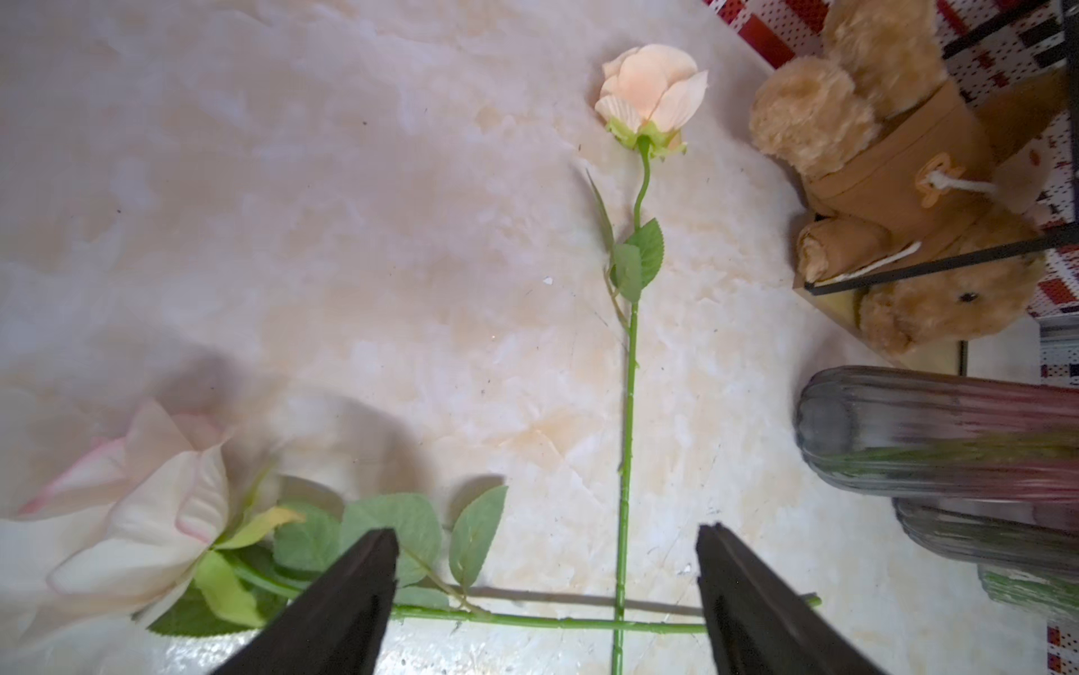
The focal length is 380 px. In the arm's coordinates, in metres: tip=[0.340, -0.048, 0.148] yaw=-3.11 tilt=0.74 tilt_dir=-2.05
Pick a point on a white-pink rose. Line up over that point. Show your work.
White-pink rose: at (134, 525)
Spot straight below the gripper: (447, 464)
Offset right in the image ≈ -0.117 m
Offset up in the image ≈ -0.006 m
Image right, in the arm's axes = (cos(yaw), sin(yaw)) = (cos(-3.11), sin(-3.11)) = (-1.000, -0.032)
Image up, in the arm's axes = (-sin(yaw), cos(yaw)) = (0.032, -1.000)
Move = offset right · image right + offset up · image up = -0.117 · (-1.000, -0.032) + (-0.006) · (0.032, -1.000) = (0.117, 0.010) m
Target = tip + move = (0.340, -0.048) + (0.117, 0.010) = (0.457, -0.038) m
Distance to move = √(0.117² + 0.010²) = 0.117 m
Lined up already (within 0.02 m)? 0.117 ≥ 0.02, so no
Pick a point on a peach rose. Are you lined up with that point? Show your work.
Peach rose: at (652, 97)
Spot straight below the gripper: (447, 464)
Offset right in the image ≈ 0.125 m
Offset up in the image ≈ 0.232 m
Image right, in the arm's axes = (cos(yaw), sin(yaw)) = (cos(-3.11), sin(-3.11)) = (-1.000, -0.032)
Image up, in the arm's axes = (-sin(yaw), cos(yaw)) = (0.032, -1.000)
Move = offset right · image right + offset up · image up = 0.125 · (-1.000, -0.032) + 0.232 · (0.032, -1.000) = (-0.118, -0.236) m
Target = tip + move = (0.340, -0.048) + (-0.118, -0.236) = (0.222, -0.284) m
Distance to move = √((-0.118)² + (-0.236)²) = 0.264 m
Lined up (within 0.02 m)? 0.264 ≥ 0.02, so no
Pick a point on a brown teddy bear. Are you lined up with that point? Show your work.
Brown teddy bear: at (886, 175)
Spot straight below the gripper: (447, 464)
Offset right in the image ≈ 0.326 m
Offset up in the image ≈ 0.201 m
Image right, in the arm's axes = (cos(yaw), sin(yaw)) = (cos(-3.11), sin(-3.11)) = (-1.000, -0.032)
Image up, in the arm's axes = (-sin(yaw), cos(yaw)) = (0.032, -1.000)
Move = offset right · image right + offset up · image up = 0.326 · (-1.000, -0.032) + 0.201 · (0.032, -1.000) = (-0.320, -0.211) m
Target = tip + move = (0.340, -0.048) + (-0.320, -0.211) = (0.020, -0.259) m
Distance to move = √((-0.320)² + (-0.211)²) = 0.383 m
Lined up (within 0.02 m)? 0.383 ≥ 0.02, so no
